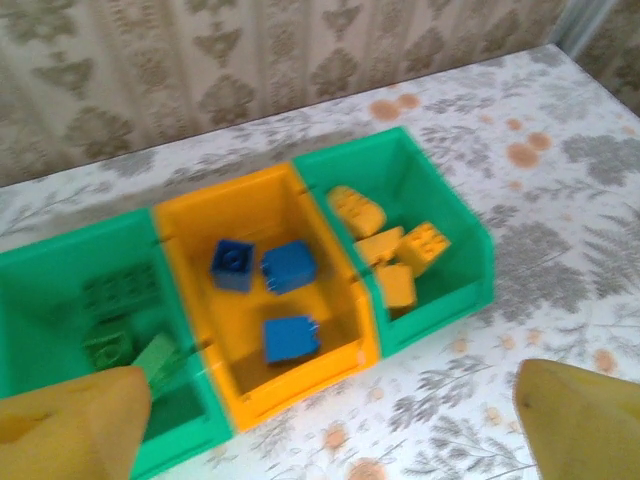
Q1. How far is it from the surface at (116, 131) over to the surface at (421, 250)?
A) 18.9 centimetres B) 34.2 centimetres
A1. B) 34.2 centimetres

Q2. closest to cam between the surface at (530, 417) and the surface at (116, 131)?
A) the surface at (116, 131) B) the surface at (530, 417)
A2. B) the surface at (530, 417)

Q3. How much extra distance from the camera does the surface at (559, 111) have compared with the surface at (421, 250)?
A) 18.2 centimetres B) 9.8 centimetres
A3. A) 18.2 centimetres

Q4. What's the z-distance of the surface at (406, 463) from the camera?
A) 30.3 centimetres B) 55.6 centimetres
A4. A) 30.3 centimetres

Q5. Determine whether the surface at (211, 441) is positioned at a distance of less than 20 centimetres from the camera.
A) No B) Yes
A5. A) No

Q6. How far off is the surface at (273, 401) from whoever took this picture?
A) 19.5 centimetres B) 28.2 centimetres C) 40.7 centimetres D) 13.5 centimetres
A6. B) 28.2 centimetres

